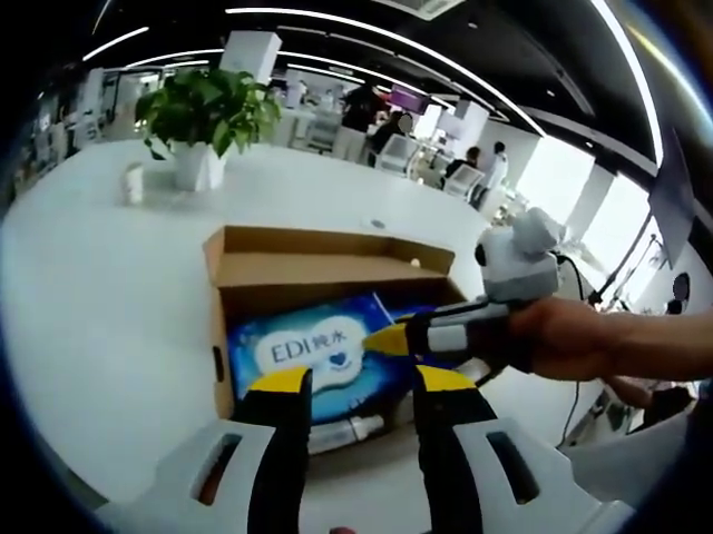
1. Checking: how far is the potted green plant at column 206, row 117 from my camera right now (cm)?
31.6 cm.
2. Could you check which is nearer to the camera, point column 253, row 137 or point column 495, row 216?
Point column 253, row 137.
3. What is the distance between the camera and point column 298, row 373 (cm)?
10.0 cm.
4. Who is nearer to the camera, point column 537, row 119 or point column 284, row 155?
Point column 284, row 155.
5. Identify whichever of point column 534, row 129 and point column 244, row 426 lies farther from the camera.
Point column 534, row 129.
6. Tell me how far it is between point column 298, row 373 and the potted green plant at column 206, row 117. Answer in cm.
49.3 cm.
